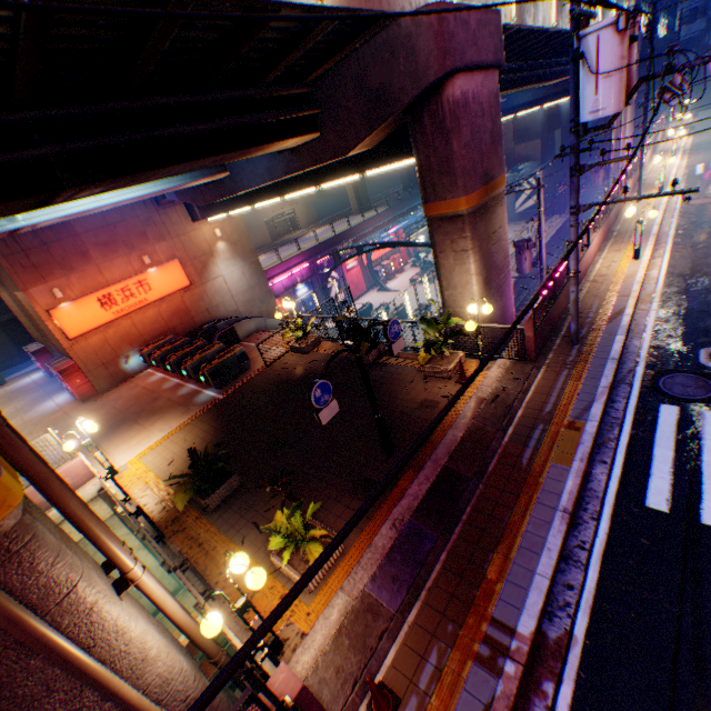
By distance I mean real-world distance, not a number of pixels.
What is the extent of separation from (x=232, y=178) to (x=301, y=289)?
1837 cm

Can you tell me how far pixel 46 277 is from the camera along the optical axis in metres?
16.5

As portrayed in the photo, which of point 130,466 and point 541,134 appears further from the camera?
point 541,134

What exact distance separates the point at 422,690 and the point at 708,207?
82.1 ft

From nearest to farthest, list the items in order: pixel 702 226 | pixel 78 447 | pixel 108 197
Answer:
pixel 108 197
pixel 78 447
pixel 702 226

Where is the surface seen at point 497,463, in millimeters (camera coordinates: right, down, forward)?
(3262, 2495, 8188)

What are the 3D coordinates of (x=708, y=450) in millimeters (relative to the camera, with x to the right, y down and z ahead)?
(7224, 1945, 7281)

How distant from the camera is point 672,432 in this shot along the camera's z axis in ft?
25.8

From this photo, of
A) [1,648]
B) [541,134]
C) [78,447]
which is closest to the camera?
[1,648]

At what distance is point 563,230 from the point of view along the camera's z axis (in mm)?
42094

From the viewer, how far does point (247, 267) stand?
2405 centimetres

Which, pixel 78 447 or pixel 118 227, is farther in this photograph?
pixel 118 227

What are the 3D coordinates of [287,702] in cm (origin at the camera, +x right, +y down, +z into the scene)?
(-86, 438, 448)

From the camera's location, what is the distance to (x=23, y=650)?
12.2ft

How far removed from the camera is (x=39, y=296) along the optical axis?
1638 centimetres

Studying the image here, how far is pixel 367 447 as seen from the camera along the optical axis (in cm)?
962

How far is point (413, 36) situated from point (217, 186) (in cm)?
1041

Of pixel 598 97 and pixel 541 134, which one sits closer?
pixel 598 97

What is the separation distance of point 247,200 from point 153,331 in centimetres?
925

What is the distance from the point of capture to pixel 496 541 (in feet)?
22.0

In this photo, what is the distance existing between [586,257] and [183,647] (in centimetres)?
1788

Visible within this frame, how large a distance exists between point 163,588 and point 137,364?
57.1ft

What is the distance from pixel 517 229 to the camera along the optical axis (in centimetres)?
4494
